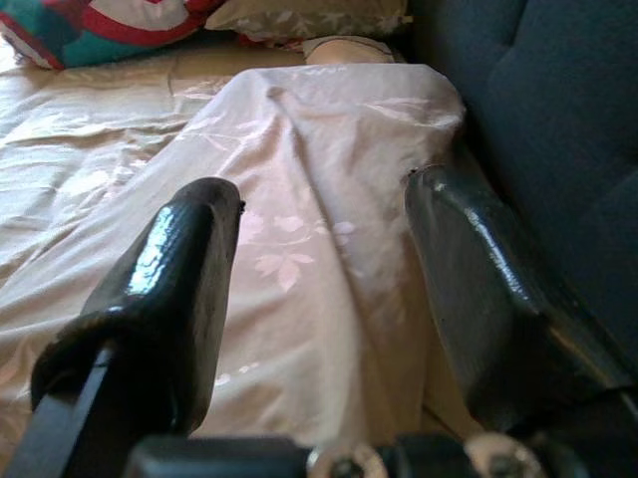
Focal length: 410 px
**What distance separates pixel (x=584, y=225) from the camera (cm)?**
Roughly 37.8 centimeters from the viewpoint.

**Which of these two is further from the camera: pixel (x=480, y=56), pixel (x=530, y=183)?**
That's pixel (x=480, y=56).

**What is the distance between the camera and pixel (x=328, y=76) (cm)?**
58.4 centimeters or so.

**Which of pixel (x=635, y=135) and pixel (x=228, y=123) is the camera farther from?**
The more distant is pixel (x=228, y=123).

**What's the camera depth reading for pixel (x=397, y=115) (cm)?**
About 48.3 centimeters from the camera.

